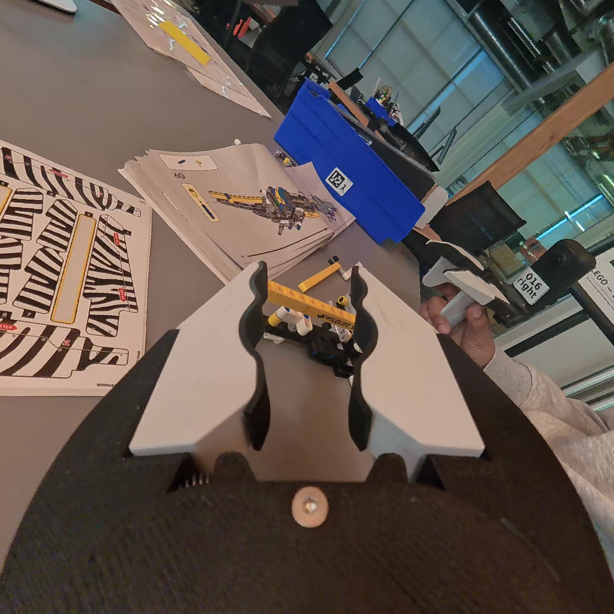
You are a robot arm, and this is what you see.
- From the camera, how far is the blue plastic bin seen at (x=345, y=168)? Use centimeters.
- Estimated at 50.8 cm.
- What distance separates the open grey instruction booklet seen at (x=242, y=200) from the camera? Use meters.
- About 0.298 m.
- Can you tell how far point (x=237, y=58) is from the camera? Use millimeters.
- Estimated at 2092 mm.
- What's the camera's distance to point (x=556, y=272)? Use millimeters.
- It's roughly 347 mm from the lens.
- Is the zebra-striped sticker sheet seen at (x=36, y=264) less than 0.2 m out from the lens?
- yes
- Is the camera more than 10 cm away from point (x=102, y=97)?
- yes
